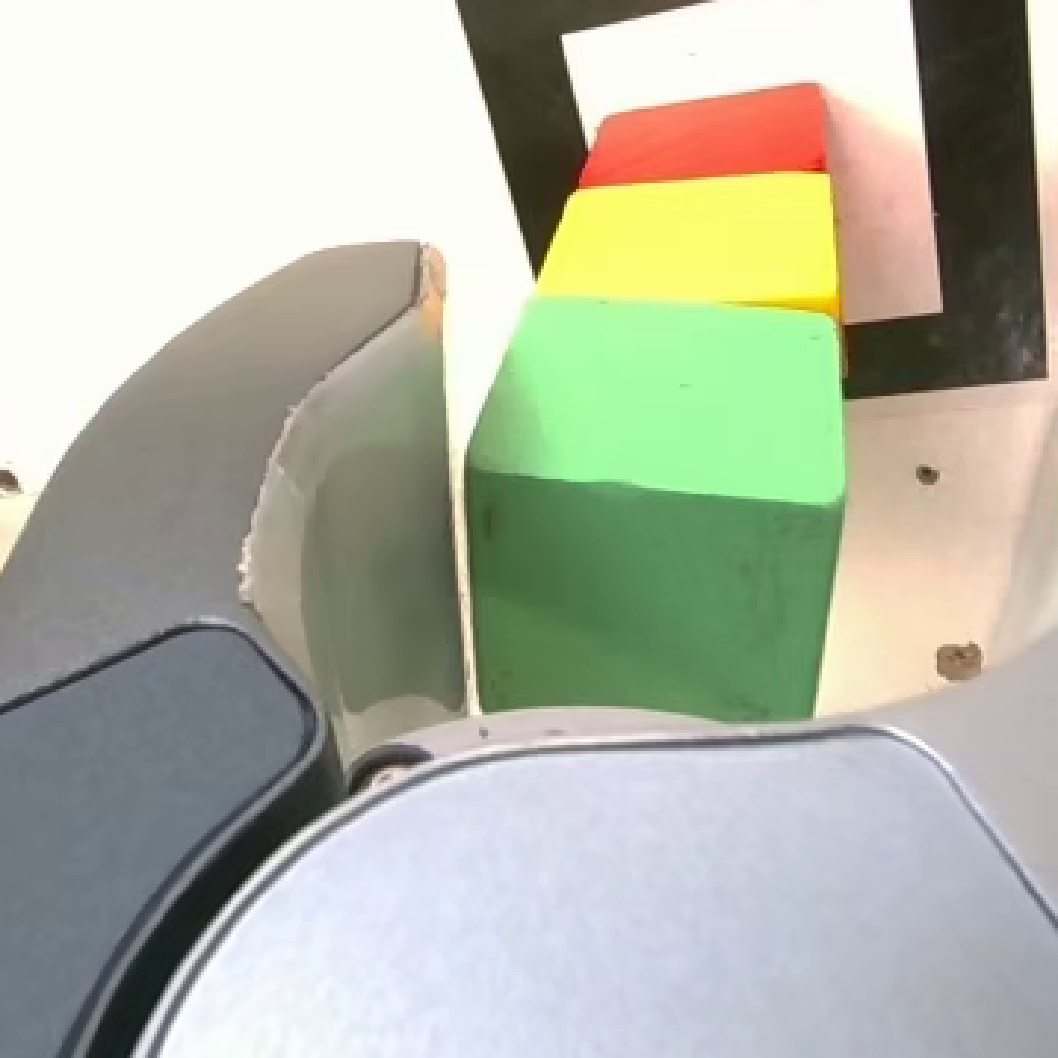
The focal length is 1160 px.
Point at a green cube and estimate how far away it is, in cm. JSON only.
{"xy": [710, 604], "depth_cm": 10.9}
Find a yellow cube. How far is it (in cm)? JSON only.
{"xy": [749, 240], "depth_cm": 15.8}
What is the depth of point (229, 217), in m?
0.26
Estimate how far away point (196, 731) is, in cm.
6.6
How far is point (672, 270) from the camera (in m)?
0.15
